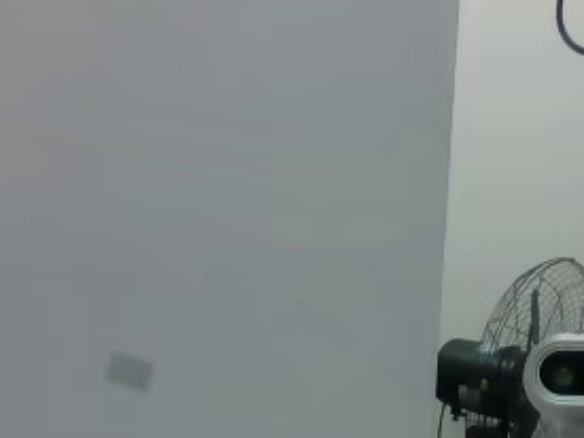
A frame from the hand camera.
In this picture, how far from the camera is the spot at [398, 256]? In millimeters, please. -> Maybe 813 mm.
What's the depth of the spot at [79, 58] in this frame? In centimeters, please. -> Close to 86.2 cm.
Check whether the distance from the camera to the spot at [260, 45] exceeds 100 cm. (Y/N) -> N.
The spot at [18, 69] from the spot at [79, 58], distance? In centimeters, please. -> About 4.4 cm, straight-line.
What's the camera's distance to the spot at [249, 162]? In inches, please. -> The depth is 32.9 in.
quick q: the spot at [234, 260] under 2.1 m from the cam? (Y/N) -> Y.
